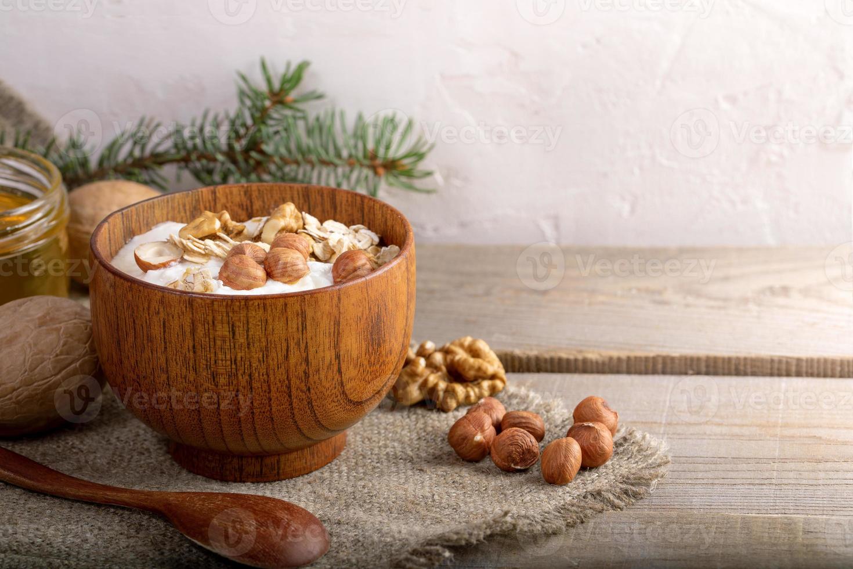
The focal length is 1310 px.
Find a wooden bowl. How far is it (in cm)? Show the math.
Pixel: (253, 342)
Endpoints: (97, 350), (409, 332)
Apparent span = √((409 - 97)² + (350 - 332)²) = 313 px
Real span ≈ 9.8 cm
Depth = focal length × real span / apparent span = 1310 × 9.8 / 313 = 41.0 cm
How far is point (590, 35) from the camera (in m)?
0.593
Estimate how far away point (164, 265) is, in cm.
42.4
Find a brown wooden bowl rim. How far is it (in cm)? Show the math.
Pixel: (252, 297)
Endpoints: (94, 256), (414, 241)
Apparent span = √((414 - 94)² + (256 - 241)²) = 320 px
Real span ≈ 10.2 cm
Depth = focal length × real span / apparent span = 1310 × 10.2 / 320 = 41.8 cm
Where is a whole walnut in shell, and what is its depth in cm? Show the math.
Pixel: (94, 212)
Endpoints: (69, 267), (123, 180)
Apparent span = √((123 - 69)² + (267 - 180)²) = 102 px
Real span ≈ 4.3 cm
Depth = focal length × real span / apparent span = 1310 × 4.3 / 102 = 55.2 cm
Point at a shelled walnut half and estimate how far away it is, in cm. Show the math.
Pixel: (450, 374)
Endpoints: (394, 385), (502, 366)
Apparent span = √((502 - 394)² + (385 - 366)²) = 110 px
Real span ≈ 4.1 cm
Depth = focal length × real span / apparent span = 1310 × 4.1 / 110 = 48.8 cm
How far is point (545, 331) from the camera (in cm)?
53.7
